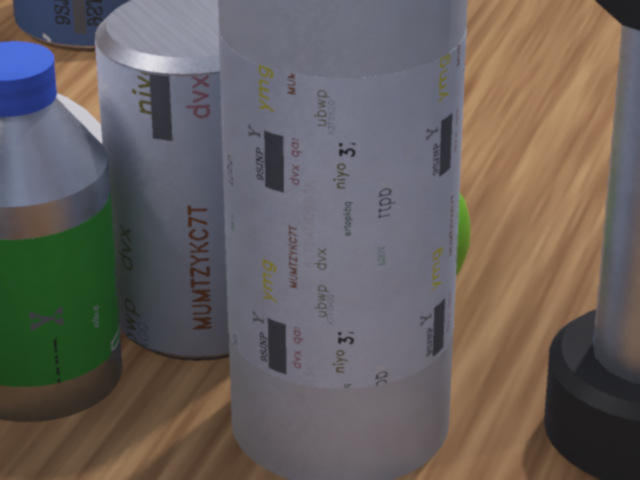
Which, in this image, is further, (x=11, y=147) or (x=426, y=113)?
(x=11, y=147)

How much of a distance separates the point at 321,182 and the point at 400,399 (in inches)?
3.43

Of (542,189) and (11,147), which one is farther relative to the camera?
(542,189)

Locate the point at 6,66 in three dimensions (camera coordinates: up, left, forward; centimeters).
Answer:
(5.7, 10.2, 59.7)

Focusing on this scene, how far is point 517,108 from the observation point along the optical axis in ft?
2.779

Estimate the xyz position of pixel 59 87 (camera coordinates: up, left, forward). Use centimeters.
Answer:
(7.2, 12.3, 86.7)

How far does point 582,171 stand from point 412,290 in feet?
0.784

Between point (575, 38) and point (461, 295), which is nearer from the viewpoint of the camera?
point (461, 295)

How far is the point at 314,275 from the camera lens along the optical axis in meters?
0.566

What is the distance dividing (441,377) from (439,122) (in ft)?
0.323

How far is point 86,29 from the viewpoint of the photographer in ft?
2.920

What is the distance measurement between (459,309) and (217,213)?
11.6 cm

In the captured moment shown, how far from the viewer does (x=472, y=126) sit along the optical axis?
83.1cm

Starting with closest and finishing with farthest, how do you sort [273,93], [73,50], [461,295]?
[273,93] → [461,295] → [73,50]

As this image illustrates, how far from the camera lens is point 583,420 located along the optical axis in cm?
59.9

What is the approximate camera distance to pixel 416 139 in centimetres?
54.9

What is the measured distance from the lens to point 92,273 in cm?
62.3

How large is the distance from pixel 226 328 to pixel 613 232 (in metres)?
0.154

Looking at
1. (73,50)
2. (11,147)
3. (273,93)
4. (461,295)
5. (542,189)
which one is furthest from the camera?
(73,50)

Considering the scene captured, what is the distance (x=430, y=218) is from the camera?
0.568 meters

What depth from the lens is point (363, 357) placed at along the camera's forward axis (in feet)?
1.908

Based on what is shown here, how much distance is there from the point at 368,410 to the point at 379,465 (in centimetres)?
2.4

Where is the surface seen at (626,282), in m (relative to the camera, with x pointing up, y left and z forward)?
(-0.014, -0.098, 0.583)
